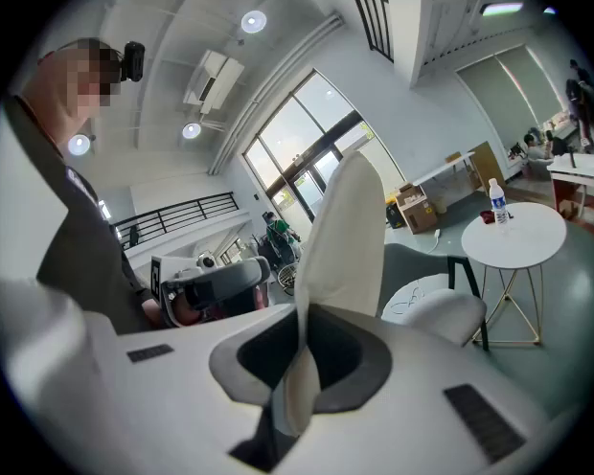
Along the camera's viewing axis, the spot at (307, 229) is 4.06 m out.
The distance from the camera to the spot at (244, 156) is 4.08 m.
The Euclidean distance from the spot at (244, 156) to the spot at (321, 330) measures 5.05 m.
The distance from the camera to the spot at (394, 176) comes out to 2.58 m.
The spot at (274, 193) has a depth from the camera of 4.09 m.
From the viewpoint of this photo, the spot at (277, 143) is 3.51 m away.
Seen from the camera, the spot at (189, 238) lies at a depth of 3.29 m.
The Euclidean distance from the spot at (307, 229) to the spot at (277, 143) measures 2.54 m.
